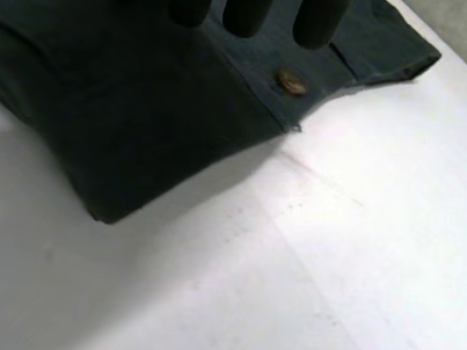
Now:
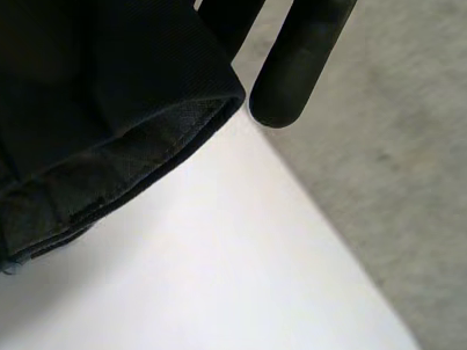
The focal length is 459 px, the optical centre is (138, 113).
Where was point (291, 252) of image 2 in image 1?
out of view
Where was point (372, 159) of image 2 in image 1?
out of view
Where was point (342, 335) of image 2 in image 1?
out of view
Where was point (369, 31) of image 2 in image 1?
out of view
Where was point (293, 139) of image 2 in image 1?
out of view
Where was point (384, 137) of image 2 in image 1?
out of view
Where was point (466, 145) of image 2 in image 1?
out of view
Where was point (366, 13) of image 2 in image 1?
out of view
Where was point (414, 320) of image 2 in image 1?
out of view
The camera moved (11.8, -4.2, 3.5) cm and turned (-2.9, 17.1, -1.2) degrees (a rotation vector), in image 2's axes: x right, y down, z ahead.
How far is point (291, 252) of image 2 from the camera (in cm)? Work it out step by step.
Match in image 1: out of view, so can't triangulate
Depth by eye: about 50.8 cm
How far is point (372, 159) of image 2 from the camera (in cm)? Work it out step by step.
Match in image 1: out of view, so can't triangulate
Depth by eye: about 56.7 cm
